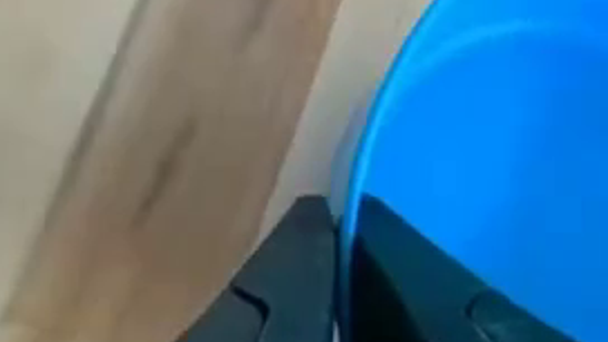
Question: Need depth of pixel x=101, y=175 from the camera. I need it in inches.
Answer: around 6 in

Question: Using depth, how far is pixel x=600, y=70 from pixel x=50, y=153 (inches)?
Answer: around 4 in

Question: I'd like the distance from the camera to pixel x=273, y=130. I need it in inches.
Answer: around 6 in

Question: Which is closer: pixel x=423, y=177, pixel x=213, y=311?
Answer: pixel x=213, y=311

